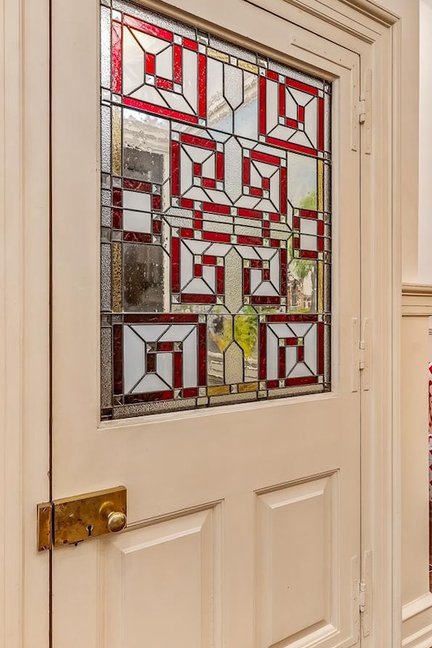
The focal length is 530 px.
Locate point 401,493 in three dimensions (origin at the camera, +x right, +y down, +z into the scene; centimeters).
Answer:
(62, 57, 179)

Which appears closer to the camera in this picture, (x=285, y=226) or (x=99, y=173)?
(x=99, y=173)

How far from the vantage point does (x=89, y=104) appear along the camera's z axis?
111 cm

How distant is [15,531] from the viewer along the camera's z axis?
3.44ft

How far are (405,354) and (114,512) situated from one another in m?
1.13

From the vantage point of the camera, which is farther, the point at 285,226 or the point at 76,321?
the point at 285,226

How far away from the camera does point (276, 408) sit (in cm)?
145

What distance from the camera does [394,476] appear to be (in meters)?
1.73

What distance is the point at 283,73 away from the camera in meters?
1.47

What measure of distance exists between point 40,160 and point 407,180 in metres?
1.24

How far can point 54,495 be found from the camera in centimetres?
110

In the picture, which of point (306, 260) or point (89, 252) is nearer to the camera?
point (89, 252)

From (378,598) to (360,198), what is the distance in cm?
127

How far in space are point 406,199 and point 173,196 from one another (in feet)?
3.01

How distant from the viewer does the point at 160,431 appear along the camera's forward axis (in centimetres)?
124

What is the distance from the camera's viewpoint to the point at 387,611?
1728mm

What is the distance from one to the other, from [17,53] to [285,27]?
77 cm

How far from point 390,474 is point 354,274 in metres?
0.66

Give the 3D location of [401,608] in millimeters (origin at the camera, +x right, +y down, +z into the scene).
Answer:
(615, 939, 1775)

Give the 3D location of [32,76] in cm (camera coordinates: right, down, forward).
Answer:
(-36, -49, 104)

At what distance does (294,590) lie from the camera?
4.97ft
